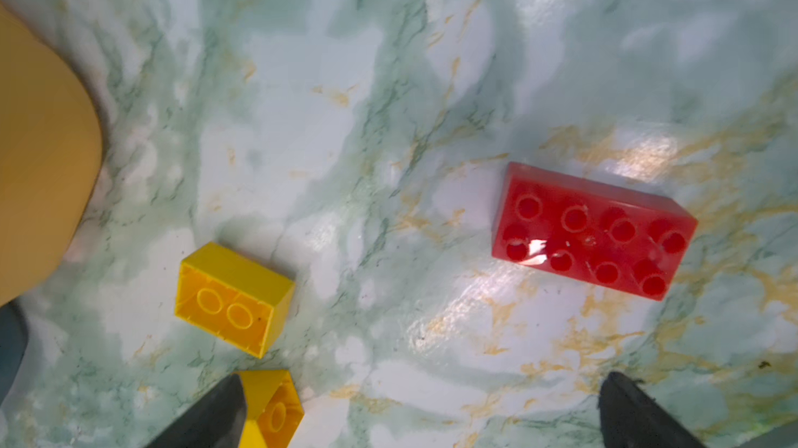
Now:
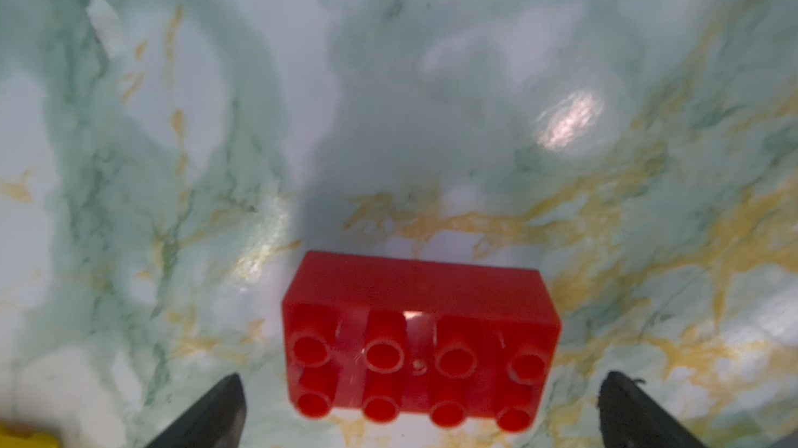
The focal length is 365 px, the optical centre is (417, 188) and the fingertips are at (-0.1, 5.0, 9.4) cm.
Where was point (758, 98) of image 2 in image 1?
out of view
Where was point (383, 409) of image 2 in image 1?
[563, 262]
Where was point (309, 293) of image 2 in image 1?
[528, 174]
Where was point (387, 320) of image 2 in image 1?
[578, 199]
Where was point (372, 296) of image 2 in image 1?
[565, 186]
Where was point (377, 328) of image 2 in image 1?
[574, 201]
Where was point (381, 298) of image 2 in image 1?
[571, 188]
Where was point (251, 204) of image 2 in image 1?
[482, 124]
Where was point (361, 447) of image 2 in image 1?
[502, 330]
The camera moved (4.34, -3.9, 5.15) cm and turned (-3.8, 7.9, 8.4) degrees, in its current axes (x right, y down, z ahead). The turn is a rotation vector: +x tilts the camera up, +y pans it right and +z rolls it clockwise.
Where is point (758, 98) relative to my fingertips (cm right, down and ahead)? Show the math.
In image 1: out of view, so can't triangulate
Depth by eye ≈ 8.0 cm
Right of the camera = (x - centre x) · depth / focal length = (758 - 417) · 8.0 / 365 = 7.5 cm
Down from the camera = (y - centre y) · depth / focal length = (98 - 188) · 8.0 / 365 = -2.0 cm
Offset = (right, down, depth) - fingertips = (7.5, -2.0, 8.0) - (-0.1, 5.0, 9.4) = (7.6, -7.0, -1.4) cm
Between the fingers? no
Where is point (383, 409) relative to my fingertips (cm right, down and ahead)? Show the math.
In image 1: (563, 262)
Lens distortion: small
With the camera's turn undone = (563, 262) rotated by (3.8, -7.9, -8.4) degrees = (513, 217)
Disparity in y = 217 - 409 = -192 px
Pixels from centre = 217 - 188 = 29 px
Depth = (focal length · move down - pixels from centre · move ahead) / disparity = (365 · (-3.9) - 29 · 5.15) / (-192) = (-1423.5 - 149.35) / (-192) = -1572.85 / (-192) = 8.2 cm
Right of the camera ≈ -0.8 cm
Down from the camera ≈ 4.7 cm
Offset = (right, down, depth) - fingertips = (-0.8, 4.7, 8.2) - (-0.1, 5.0, 9.4) = (-0.7, -0.3, -1.2) cm
Between the fingers? yes
